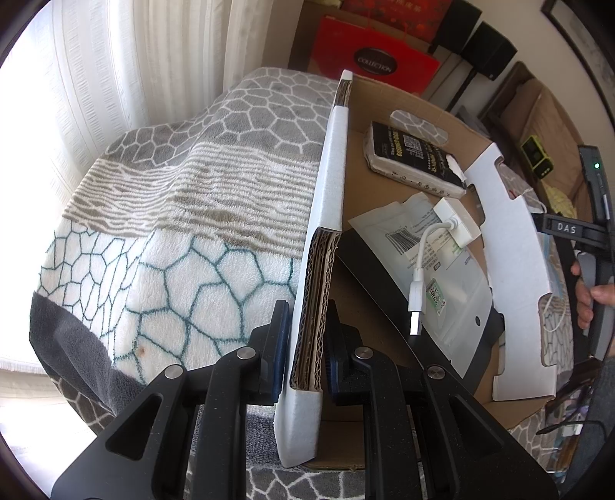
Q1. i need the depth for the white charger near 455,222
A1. 0.151 metres

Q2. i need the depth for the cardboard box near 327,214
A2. 0.086 metres

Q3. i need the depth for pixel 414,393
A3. 0.062 metres

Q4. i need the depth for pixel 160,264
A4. 0.126 metres

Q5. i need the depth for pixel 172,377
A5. 0.061 metres

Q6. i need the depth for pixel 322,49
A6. 0.432 metres

